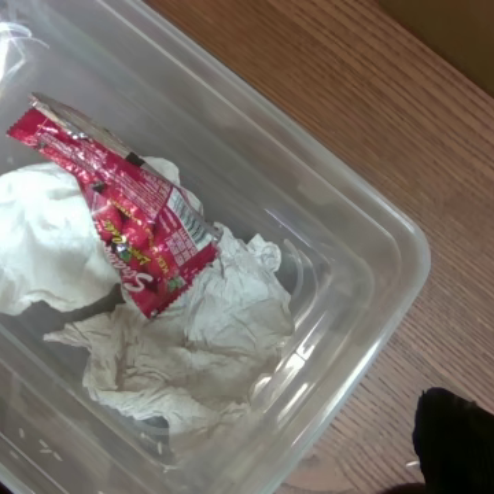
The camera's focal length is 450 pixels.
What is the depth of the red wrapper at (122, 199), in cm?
24.5
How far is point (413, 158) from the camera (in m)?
0.294
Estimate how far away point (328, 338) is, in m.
0.280
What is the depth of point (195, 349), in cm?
26.1
